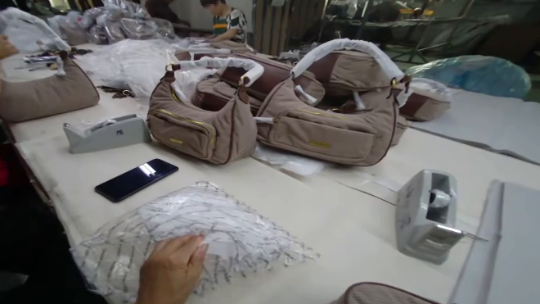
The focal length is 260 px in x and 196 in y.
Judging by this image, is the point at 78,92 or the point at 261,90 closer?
the point at 261,90

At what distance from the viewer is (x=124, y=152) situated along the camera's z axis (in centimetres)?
67.5

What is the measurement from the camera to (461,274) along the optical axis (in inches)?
17.65

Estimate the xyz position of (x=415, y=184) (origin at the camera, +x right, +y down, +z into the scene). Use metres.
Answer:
(0.296, 0.089, 0.560)

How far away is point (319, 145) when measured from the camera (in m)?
0.615

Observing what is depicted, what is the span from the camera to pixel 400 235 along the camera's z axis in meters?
0.490

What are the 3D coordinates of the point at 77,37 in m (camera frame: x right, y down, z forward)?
(-1.717, -1.358, 2.133)

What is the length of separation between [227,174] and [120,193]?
249 mm

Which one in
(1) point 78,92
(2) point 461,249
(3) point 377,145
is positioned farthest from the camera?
(1) point 78,92

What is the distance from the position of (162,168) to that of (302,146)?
0.350 meters

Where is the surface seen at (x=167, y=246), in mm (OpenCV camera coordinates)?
(-142, 172, 333)

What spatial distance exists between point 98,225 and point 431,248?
1.954ft

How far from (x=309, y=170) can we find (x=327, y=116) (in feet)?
0.576

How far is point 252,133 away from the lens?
607 mm

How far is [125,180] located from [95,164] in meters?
0.132

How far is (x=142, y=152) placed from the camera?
2.243ft

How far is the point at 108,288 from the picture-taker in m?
0.347

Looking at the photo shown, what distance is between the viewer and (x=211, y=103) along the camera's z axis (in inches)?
28.00

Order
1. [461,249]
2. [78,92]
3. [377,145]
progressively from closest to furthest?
1. [461,249]
2. [377,145]
3. [78,92]

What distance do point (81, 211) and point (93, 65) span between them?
1.049m

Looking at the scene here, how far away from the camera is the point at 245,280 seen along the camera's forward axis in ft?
1.197

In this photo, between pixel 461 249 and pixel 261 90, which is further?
pixel 261 90
